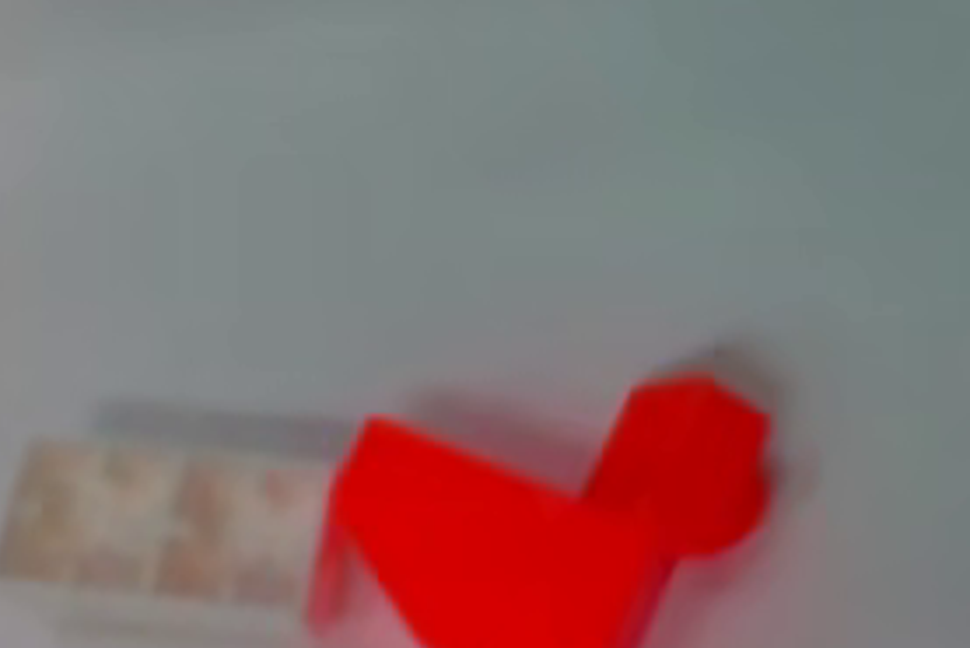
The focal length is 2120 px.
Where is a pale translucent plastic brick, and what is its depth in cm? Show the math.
Position in the image: (127, 534)
Opposite edges: (5, 523), (326, 550)
Span in the image = sqrt((326 - 5)**2 + (550 - 523)**2) = 322 px
Physical span ~ 3.2 cm
Depth = focal length * physical span / span in the image = 2120 * 3.2 / 322 = 21.1 cm
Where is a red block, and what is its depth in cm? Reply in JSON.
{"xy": [523, 579], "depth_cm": 19.9}
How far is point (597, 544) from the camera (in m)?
0.200
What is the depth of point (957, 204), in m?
0.226
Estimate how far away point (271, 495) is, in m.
0.206
